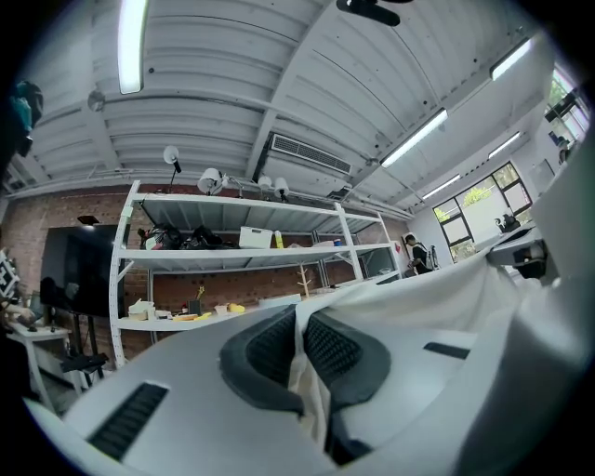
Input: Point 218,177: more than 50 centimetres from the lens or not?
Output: yes
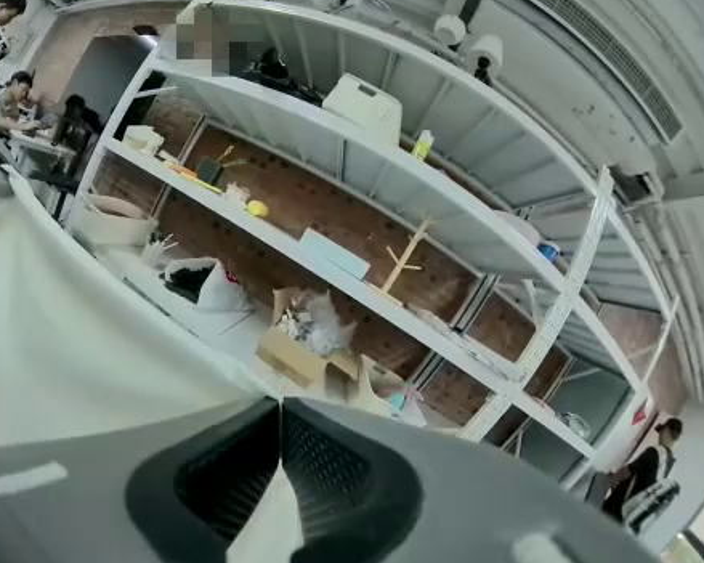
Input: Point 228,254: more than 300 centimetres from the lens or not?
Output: no
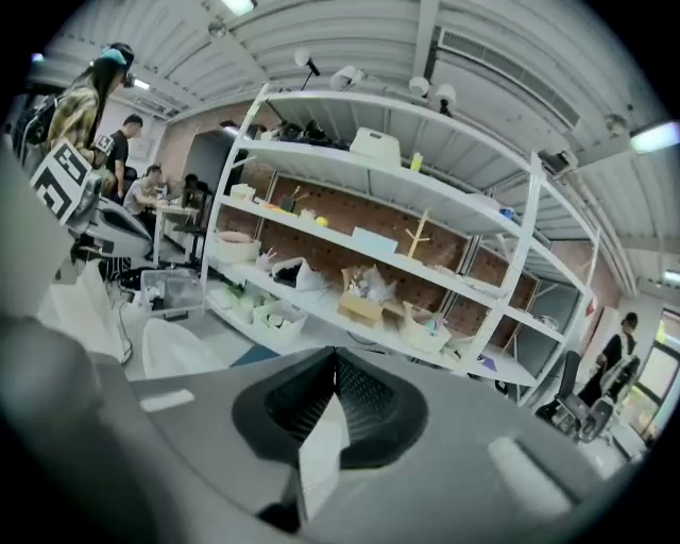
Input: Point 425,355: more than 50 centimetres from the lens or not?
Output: yes
